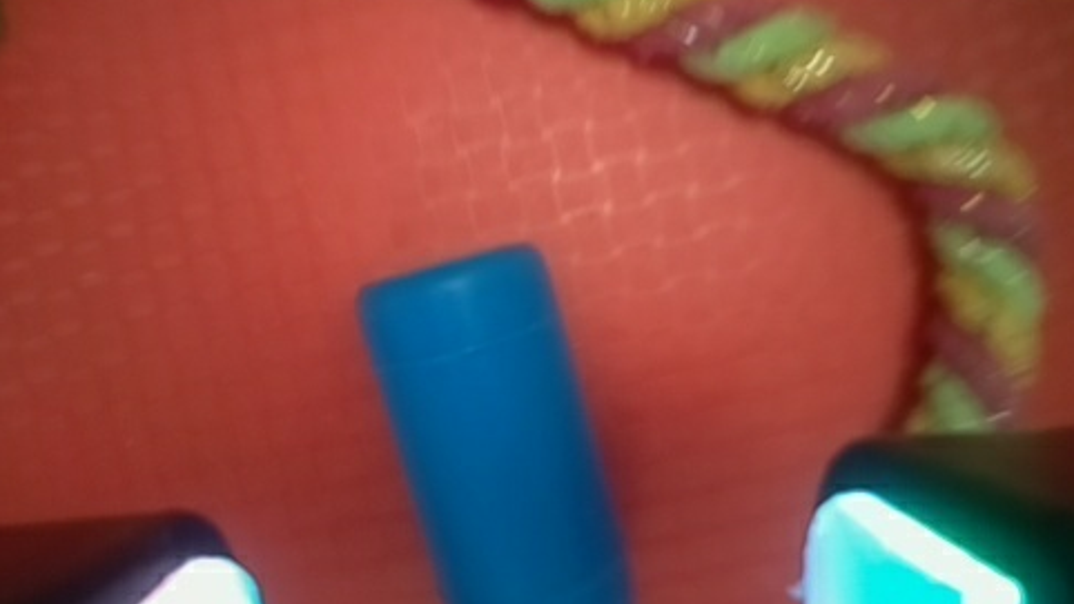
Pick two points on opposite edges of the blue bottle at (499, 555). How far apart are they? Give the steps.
True size ≈ 2.9 cm
Edge pixels: (437, 573), (615, 523)
Size in pixels = √((615 - 437)² + (573 - 523)²) = 185 px
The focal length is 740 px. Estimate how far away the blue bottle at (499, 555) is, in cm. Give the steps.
Distance from the camera = focal length × true size / size in pixels = 740 × 2.9 / 185 = 11.6 cm
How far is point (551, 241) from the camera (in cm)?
13.6
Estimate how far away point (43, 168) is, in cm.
13.6
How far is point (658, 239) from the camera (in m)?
0.136
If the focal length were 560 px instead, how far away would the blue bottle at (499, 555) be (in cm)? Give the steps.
Distance from the camera = focal length × true size / size in pixels = 560 × 2.9 / 185 = 8.8 cm
